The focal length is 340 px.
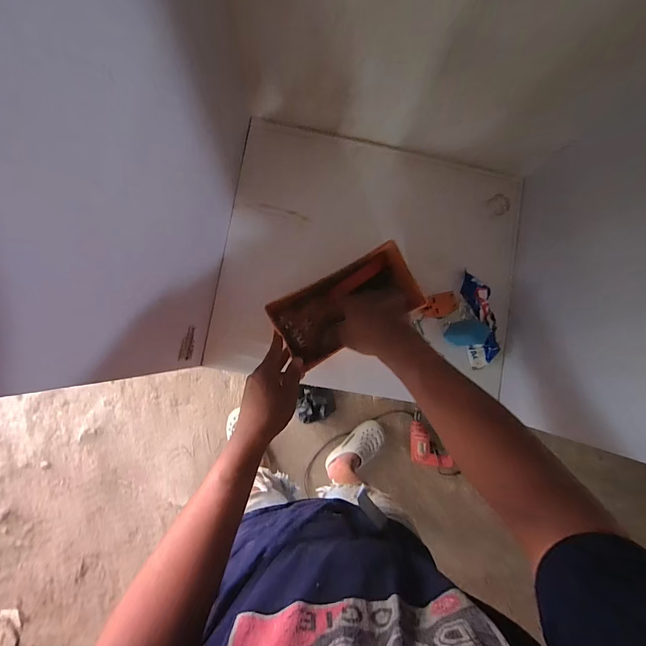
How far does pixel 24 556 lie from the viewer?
1.33 meters

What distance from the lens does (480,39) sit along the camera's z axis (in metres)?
0.44

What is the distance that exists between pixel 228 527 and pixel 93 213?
35.2 centimetres

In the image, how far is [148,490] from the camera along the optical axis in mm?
1384

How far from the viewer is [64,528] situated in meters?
1.36

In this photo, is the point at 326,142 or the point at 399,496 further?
the point at 399,496

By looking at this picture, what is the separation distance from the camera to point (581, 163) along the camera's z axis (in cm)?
52.1

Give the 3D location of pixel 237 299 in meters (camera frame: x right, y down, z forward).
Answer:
(-0.154, -0.042, 0.614)

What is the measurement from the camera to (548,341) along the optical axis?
0.57m

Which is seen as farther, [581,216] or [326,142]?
[326,142]

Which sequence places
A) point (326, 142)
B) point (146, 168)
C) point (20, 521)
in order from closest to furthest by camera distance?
point (146, 168) < point (326, 142) < point (20, 521)

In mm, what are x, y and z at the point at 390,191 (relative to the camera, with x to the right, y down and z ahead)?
(128, -250, 650)

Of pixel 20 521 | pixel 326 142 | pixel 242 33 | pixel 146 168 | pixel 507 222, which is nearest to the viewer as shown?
pixel 146 168

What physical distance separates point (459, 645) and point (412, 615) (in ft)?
0.17

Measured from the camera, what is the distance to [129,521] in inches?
54.30

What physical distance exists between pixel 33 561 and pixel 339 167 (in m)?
1.81

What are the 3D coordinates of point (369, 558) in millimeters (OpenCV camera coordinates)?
(51, 257, 372)

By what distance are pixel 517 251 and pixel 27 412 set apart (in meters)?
1.74

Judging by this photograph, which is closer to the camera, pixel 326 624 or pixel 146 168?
pixel 326 624

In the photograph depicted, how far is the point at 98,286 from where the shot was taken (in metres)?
0.28

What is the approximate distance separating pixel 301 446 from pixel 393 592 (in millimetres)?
1165

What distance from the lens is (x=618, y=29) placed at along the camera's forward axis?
38.0 cm

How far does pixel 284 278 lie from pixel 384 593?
473mm
